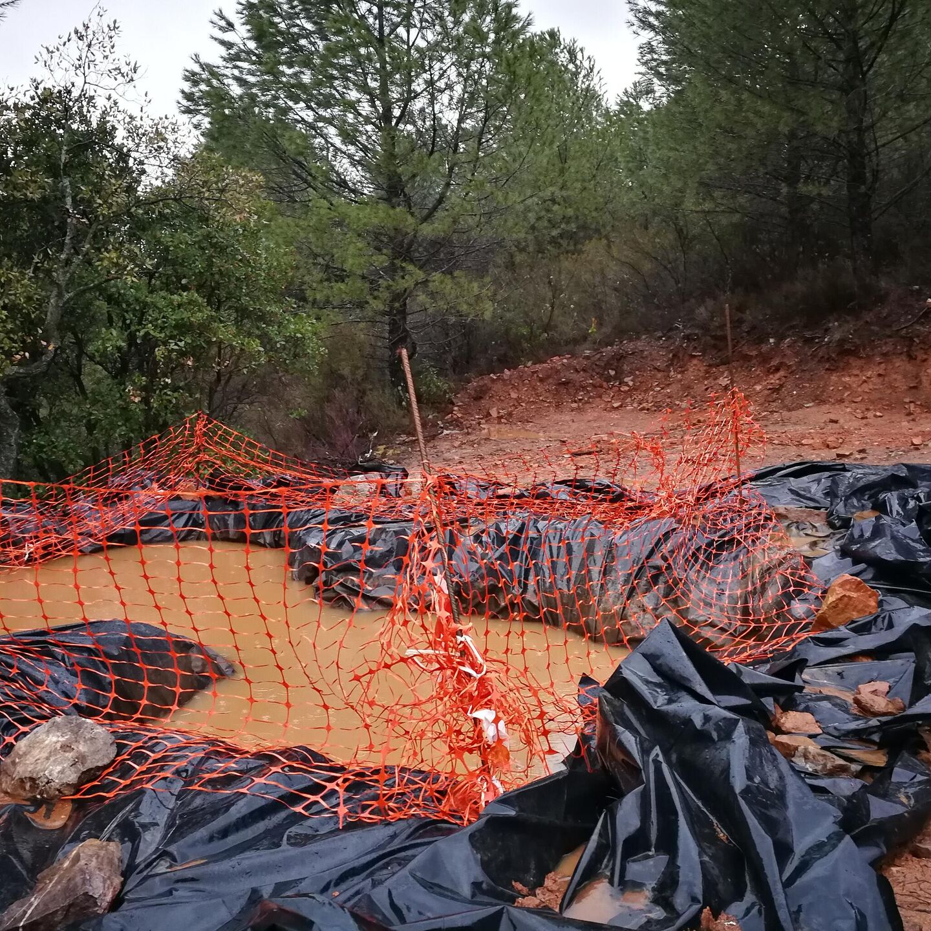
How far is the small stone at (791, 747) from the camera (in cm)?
260.2
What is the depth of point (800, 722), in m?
2.783
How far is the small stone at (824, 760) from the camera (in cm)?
252.5
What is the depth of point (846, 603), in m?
3.590
